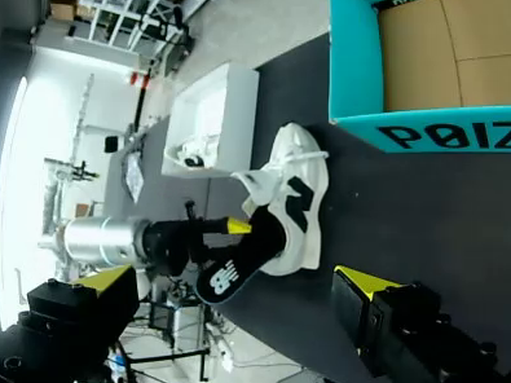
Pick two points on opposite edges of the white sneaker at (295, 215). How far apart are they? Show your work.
Real span ≈ 24.5 cm
Edge pixels: (274, 144), (312, 268)
Span in the image = √((312 - 274)² + (268 - 144)²) = 130 px
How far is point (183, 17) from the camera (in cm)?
374.4
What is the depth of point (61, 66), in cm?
407.7
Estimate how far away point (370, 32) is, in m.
0.384
